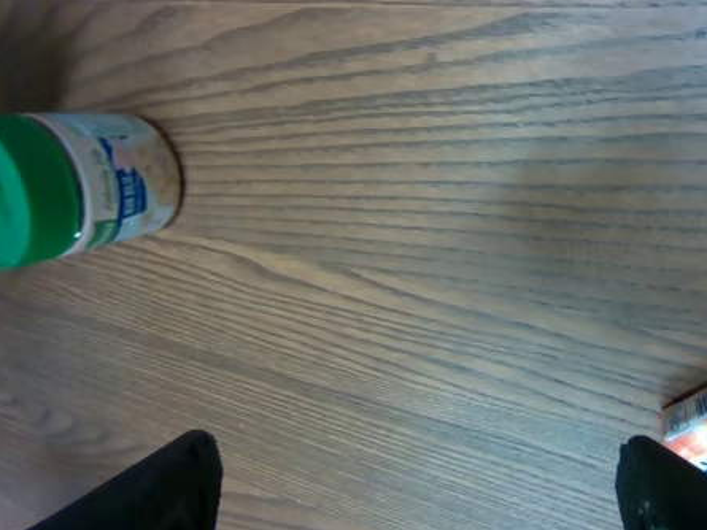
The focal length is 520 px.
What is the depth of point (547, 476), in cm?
25.2
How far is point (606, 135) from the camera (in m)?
0.20
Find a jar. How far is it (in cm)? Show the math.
Pixel: (62, 180)
Edges: (53, 115), (57, 256)
Size in pixels = √((57 − 53)² + (256 − 115)²) = 141 px
Physical size ≈ 6.6 cm
Depth = focal length × physical size / size in pixels = 520 × 6.6 / 141 = 24.3 cm
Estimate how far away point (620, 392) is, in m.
0.23
